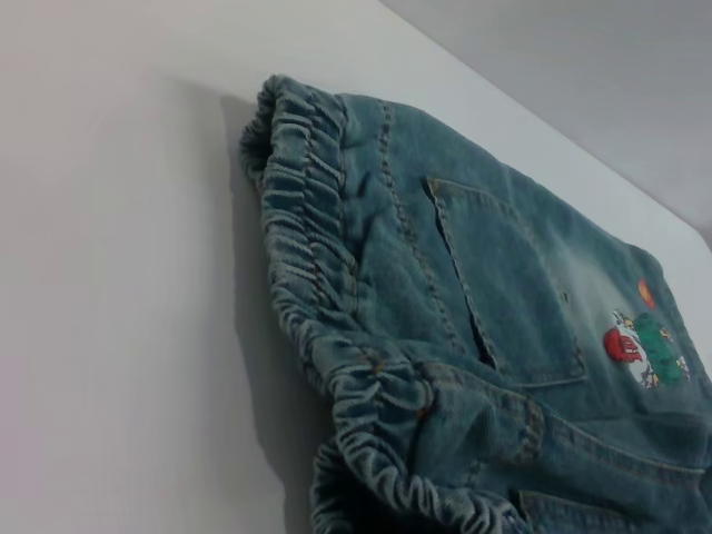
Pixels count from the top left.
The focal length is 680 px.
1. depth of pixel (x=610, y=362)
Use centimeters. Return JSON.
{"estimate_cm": 46.4}
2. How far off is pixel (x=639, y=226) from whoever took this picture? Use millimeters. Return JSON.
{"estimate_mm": 704}
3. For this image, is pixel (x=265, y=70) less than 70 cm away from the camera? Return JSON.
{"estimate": true}
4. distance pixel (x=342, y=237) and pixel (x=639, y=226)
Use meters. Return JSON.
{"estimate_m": 0.513}
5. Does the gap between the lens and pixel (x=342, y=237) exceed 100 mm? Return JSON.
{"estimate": true}
